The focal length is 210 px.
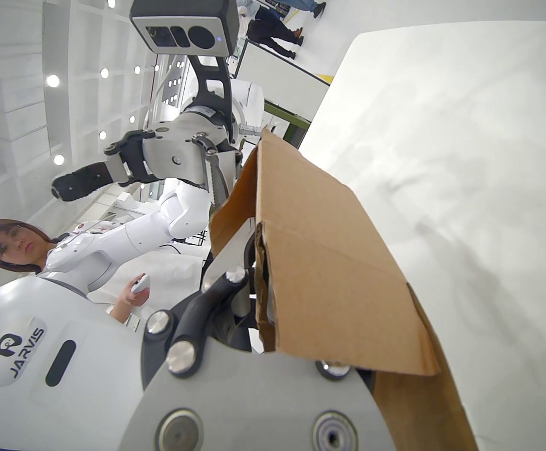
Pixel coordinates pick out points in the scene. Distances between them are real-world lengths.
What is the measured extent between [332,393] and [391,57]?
46.9 cm

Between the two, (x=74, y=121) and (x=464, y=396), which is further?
(x=74, y=121)

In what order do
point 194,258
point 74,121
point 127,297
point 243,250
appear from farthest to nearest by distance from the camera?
point 74,121, point 194,258, point 127,297, point 243,250

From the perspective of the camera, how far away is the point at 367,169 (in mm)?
334

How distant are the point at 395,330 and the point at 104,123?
20.677 ft

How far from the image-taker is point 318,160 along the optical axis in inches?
19.52

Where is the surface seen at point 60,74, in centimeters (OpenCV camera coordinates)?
(-364.5, -240.0, 321.6)

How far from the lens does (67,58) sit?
3.202m

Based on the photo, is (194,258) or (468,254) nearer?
(468,254)

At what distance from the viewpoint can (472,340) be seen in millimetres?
154

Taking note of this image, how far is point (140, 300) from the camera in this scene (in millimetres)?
704

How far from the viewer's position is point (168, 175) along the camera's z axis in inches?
7.49

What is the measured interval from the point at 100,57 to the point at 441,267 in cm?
604.2

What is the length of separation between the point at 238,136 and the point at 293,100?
4.886 ft

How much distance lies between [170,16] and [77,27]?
17.774 ft

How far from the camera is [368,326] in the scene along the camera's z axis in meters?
0.068

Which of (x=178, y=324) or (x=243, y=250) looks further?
(x=243, y=250)

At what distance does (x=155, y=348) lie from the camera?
0.201ft

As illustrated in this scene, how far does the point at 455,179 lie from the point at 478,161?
0.083 feet

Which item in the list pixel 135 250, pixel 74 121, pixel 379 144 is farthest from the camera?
pixel 74 121

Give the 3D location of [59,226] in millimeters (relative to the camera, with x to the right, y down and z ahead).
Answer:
(-4274, 323, 3883)

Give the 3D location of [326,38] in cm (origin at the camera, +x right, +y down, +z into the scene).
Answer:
(65.7, -192.6, 216.9)

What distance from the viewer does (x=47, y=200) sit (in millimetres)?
3706
